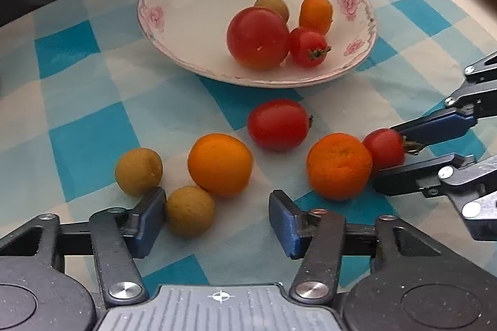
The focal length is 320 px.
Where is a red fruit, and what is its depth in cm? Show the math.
Position in the image: (258, 35)
Edges: (258, 7), (258, 69)
Size in pixels = 69 − 7 = 62 px
True size ≈ 4.1 cm
Depth = focal length × true size / size in pixels = 320 × 4.1 / 62 = 21.2 cm
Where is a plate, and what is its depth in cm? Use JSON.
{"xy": [187, 8], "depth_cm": 25.6}
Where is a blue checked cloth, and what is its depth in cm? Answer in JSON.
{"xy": [88, 90], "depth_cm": 21.7}
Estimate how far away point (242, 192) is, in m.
0.174
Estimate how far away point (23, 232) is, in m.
0.082
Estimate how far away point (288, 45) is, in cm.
20.6
